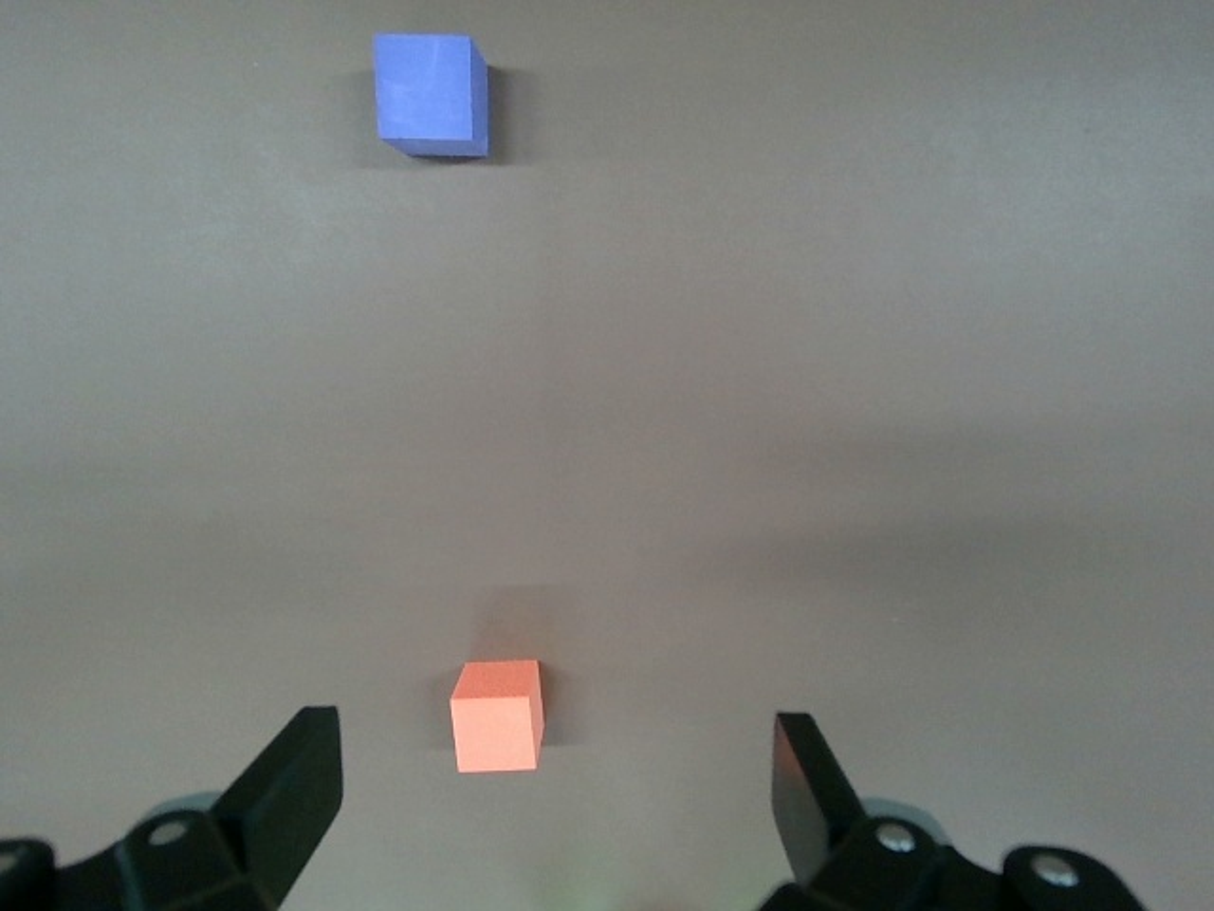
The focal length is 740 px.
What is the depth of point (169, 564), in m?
0.587
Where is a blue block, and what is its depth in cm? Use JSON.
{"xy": [431, 76], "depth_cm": 45.3}
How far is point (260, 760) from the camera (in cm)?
12.8
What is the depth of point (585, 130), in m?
0.512
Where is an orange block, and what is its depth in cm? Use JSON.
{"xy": [496, 701], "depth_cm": 55.1}
